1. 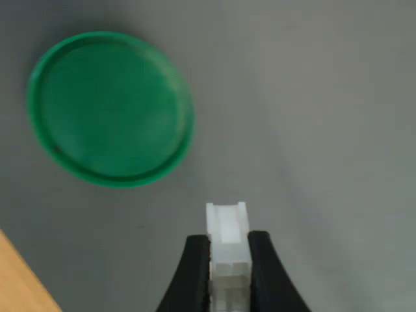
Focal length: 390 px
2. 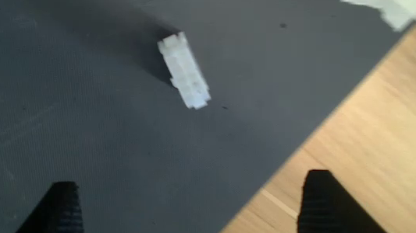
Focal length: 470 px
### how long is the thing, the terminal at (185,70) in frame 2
about 3 cm

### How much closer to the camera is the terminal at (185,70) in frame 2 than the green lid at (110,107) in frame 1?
3 cm

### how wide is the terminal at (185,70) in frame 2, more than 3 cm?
no

